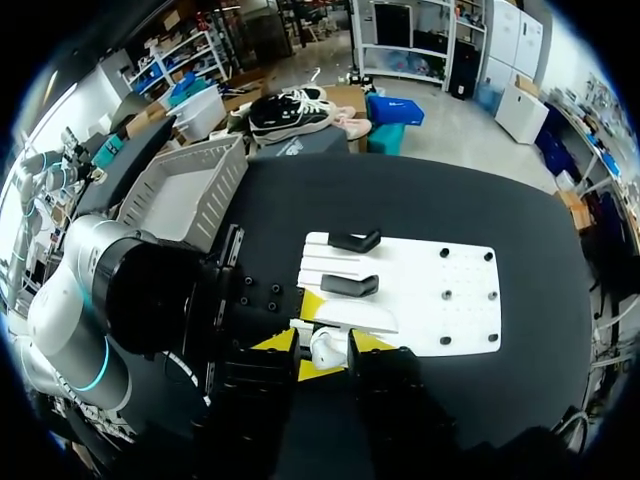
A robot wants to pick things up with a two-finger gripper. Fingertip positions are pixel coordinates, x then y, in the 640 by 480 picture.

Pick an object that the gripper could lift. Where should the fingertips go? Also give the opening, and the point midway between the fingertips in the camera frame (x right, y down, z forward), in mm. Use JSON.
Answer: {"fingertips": [[347, 305], [351, 273]], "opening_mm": 42, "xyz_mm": [31, 48, 259]}

